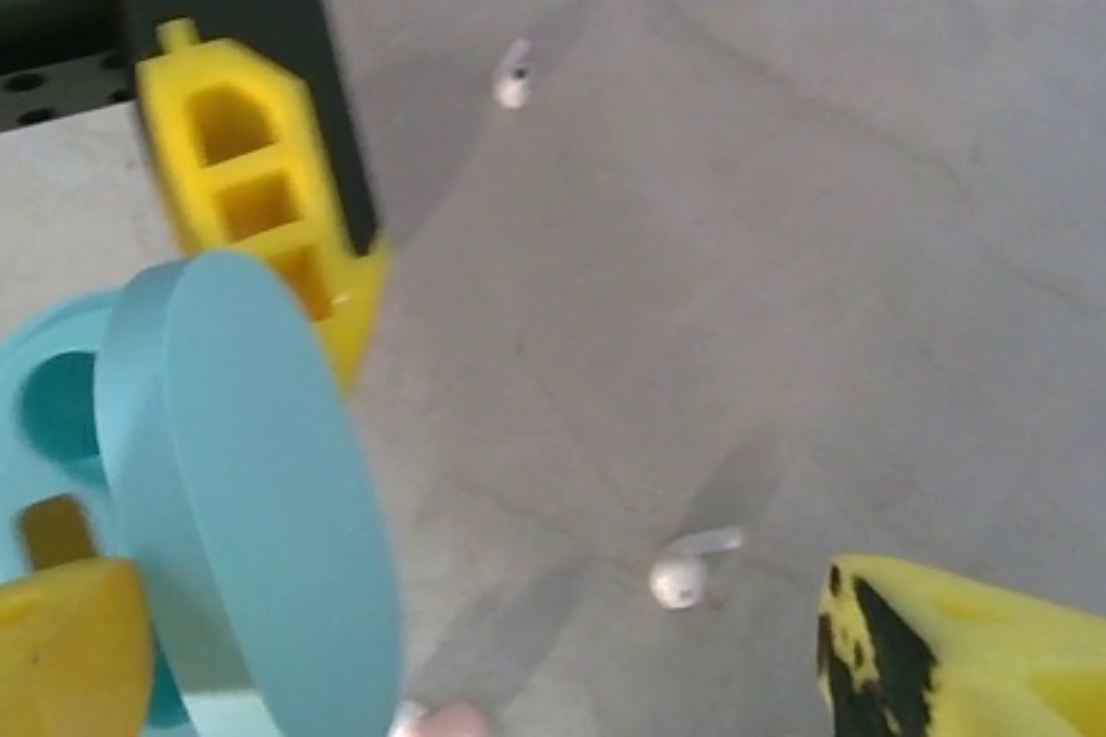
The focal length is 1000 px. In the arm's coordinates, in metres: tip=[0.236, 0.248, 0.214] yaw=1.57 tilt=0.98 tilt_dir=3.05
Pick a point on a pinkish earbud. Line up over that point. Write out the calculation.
Pinkish earbud: at (438, 733)
Going straight down, the gripper lands at: (390, 732)
Offset right in the image ≈ 0.013 m
Offset up in the image ≈ -0.001 m
Image right, in the arm's axes = (cos(yaw), sin(yaw)) = (cos(1.57), sin(1.57)) = (0.001, 1.000)
Image up, in the arm's axes = (-sin(yaw), cos(yaw)) = (-1.000, 0.001)
Move = offset right × image right + offset up × image up = 0.013 × (0.001, 1.000) + (-0.001) × (-1.000, 0.001) = (0.001, 0.013) m
Target = tip + move = (0.236, 0.248) + (0.001, 0.013) = (0.237, 0.261) m
Length of the move = √(0.001² + 0.013²) = 0.013 m
Lined up before the move (within 0.02 m)? 0.013 < 0.02, so yes
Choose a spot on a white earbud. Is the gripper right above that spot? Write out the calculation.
White earbud: at (692, 567)
Going straight down, the gripper lands at: (390, 732)
Offset right in the image ≈ 0.085 m
Offset up in the image ≈ 0.042 m
Image right, in the arm's axes = (cos(yaw), sin(yaw)) = (cos(1.57), sin(1.57)) = (0.001, 1.000)
Image up, in the arm's axes = (-sin(yaw), cos(yaw)) = (-1.000, 0.001)
Move = offset right × image right + offset up × image up = 0.085 × (0.001, 1.000) + 0.042 × (-1.000, 0.001) = (-0.042, 0.085) m
Target = tip + move = (0.236, 0.248) + (-0.042, 0.085) = (0.194, 0.333) m
Length of the move = √((-0.042)² + 0.085²) = 0.095 m
Lined up (within 0.02 m)? 0.095 ≥ 0.02, so no
